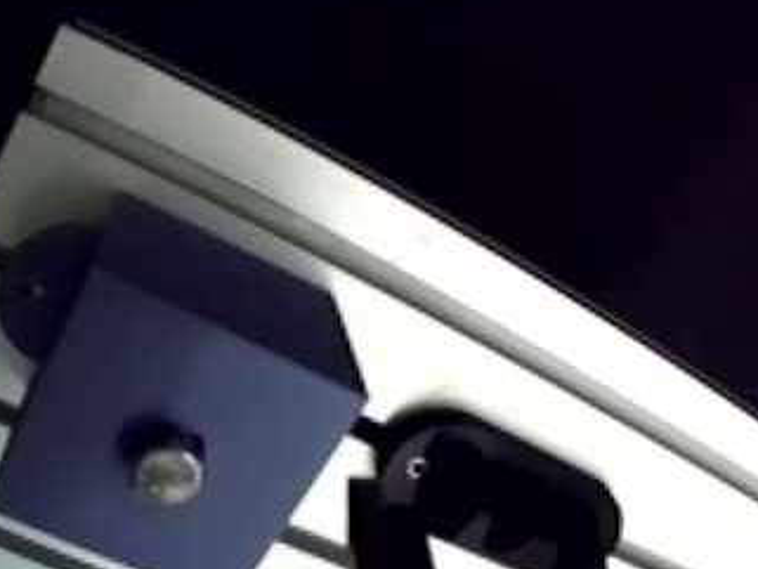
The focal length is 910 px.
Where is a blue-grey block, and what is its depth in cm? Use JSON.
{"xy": [199, 338], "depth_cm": 21.3}
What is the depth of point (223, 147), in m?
0.260
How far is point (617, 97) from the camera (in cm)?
117.3
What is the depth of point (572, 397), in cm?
31.1
